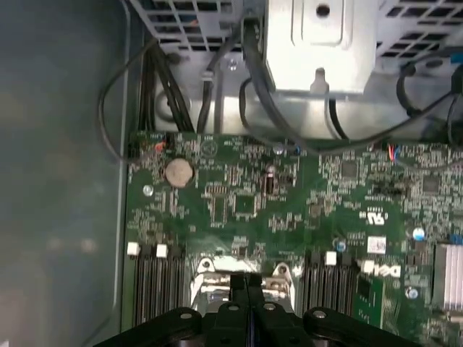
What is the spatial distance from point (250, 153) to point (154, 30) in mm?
104

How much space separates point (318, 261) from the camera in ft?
0.633

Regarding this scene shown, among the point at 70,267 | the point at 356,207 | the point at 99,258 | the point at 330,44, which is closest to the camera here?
the point at 330,44

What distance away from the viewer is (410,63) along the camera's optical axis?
21.6 centimetres

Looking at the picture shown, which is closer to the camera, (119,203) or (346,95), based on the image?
(346,95)

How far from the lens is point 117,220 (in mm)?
207

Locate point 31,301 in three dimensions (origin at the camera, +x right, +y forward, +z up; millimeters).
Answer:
(-87, 125, -55)

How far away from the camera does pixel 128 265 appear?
0.212m

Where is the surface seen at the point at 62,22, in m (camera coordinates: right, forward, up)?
(-0.079, 0.134, 0.073)

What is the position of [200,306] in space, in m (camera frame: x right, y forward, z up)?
(-0.021, 0.206, -0.094)

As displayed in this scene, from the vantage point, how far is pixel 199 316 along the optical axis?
0.108 meters

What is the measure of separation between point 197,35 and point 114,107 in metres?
0.074

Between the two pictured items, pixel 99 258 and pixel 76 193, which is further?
pixel 99 258

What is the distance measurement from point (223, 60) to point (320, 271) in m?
0.173

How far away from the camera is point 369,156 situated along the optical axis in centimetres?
20.5

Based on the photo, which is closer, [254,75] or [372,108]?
[254,75]

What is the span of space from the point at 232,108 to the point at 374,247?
147 mm

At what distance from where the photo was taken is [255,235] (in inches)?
8.25

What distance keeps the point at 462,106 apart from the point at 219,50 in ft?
0.595

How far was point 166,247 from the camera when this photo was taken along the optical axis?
0.197 m

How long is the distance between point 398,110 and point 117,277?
24.4 cm

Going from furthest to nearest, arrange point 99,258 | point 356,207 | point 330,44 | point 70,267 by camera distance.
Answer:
point 356,207 → point 99,258 → point 70,267 → point 330,44

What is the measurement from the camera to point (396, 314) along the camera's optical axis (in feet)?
0.669
